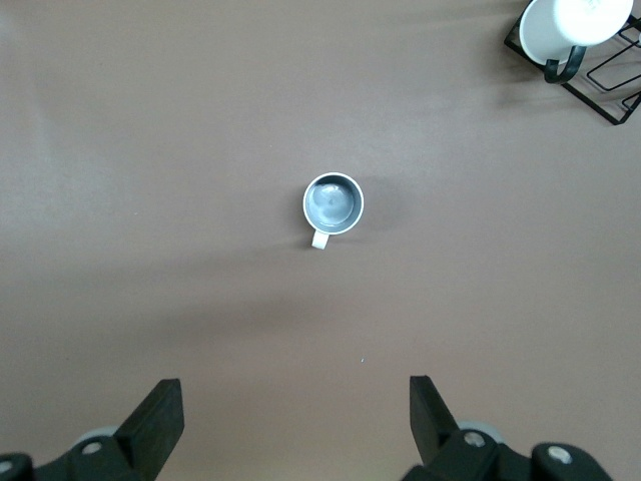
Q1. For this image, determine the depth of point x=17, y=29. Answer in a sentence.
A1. It's roughly 572mm from the lens.

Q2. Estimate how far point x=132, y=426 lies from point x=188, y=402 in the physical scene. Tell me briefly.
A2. Around 612mm.

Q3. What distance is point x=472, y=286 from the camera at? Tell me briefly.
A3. About 632mm from the camera.

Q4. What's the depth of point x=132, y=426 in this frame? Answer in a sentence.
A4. I'd say 116mm.

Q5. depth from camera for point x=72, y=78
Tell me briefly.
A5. Depth: 583mm.

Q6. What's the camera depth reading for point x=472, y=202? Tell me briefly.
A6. Looks like 612mm.

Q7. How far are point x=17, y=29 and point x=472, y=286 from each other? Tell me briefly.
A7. Around 799mm.

